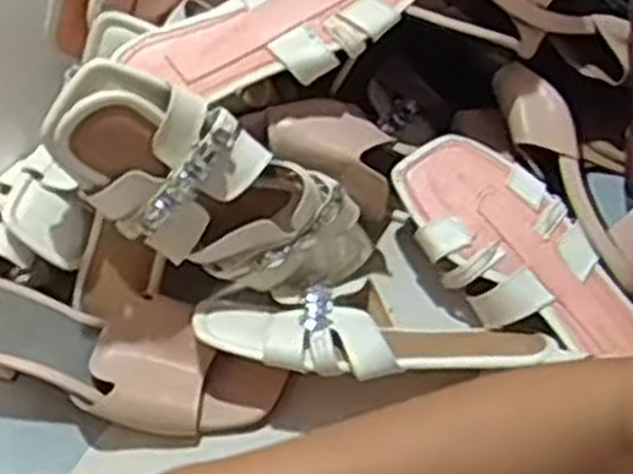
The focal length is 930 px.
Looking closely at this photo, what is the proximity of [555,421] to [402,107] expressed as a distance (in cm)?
39.8

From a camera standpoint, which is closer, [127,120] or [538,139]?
[127,120]

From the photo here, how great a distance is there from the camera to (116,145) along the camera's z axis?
1.800 ft

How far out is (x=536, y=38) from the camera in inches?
25.32

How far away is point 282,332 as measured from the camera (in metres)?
0.610

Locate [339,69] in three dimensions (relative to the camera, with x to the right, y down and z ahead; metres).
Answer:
(0.016, -0.113, 0.630)

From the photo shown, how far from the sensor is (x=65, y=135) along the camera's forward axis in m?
0.537

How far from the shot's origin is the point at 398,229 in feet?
2.336

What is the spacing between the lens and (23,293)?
65.1 cm

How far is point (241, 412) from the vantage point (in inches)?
25.24

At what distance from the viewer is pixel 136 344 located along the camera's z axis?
64.7 centimetres

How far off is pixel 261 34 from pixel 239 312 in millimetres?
187

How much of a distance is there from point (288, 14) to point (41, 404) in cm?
32.1

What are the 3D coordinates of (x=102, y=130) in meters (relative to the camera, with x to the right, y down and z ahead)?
(-0.120, -0.060, 0.541)

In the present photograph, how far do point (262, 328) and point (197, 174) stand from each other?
119mm

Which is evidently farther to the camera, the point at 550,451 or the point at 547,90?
the point at 547,90

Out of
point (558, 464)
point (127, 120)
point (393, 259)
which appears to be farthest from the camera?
point (393, 259)

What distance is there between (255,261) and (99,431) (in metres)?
0.160

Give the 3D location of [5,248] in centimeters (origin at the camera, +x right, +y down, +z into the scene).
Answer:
(-20.9, 0.8, 65.1)

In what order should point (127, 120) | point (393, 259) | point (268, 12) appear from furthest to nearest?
point (393, 259), point (268, 12), point (127, 120)

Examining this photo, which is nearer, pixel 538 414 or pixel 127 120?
pixel 538 414

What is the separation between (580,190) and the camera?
0.652 meters

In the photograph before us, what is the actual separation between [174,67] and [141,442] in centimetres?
25.3
